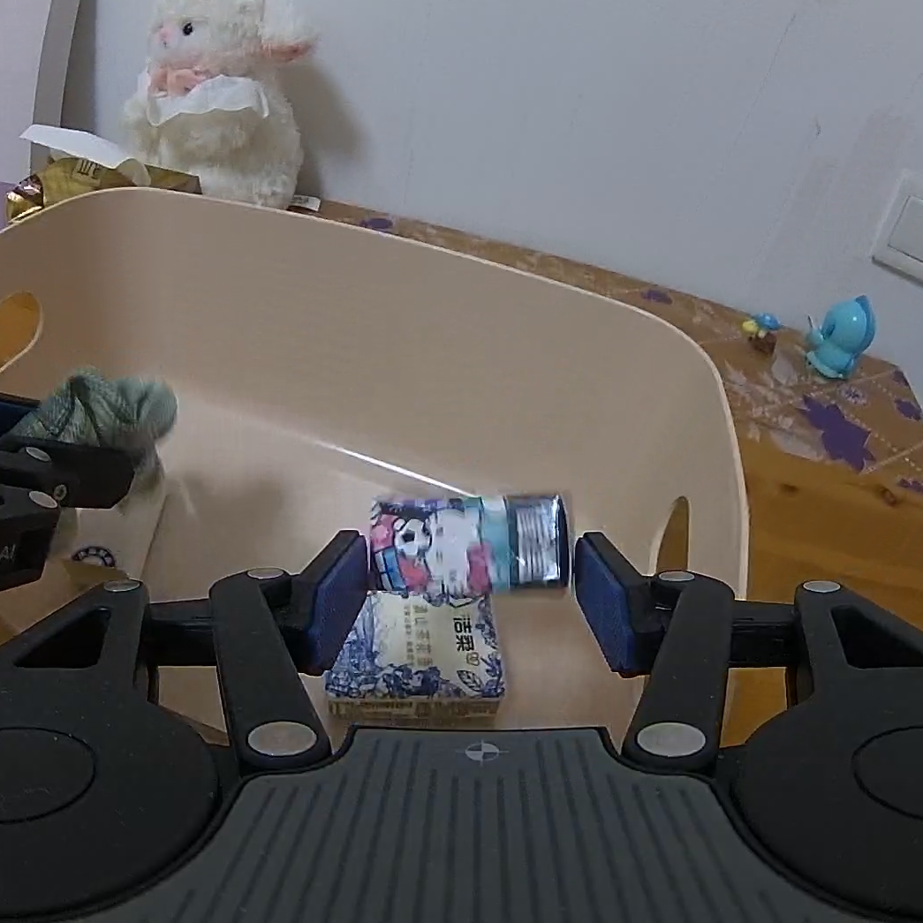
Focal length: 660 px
The depth of the small printed can near <448, 546> is 13 cm.
From where the picture was taken, the blue-and-white tissue pack near <413, 661> is about 22 cm away.
In reality, the small printed can near <448, 546> is 2 cm wide.
The z-distance from the camera to the beige plastic bin near <340, 366> is 30 cm.
Based on the photo, the length of the small printed can near <448, 546> is estimated at 4 cm.
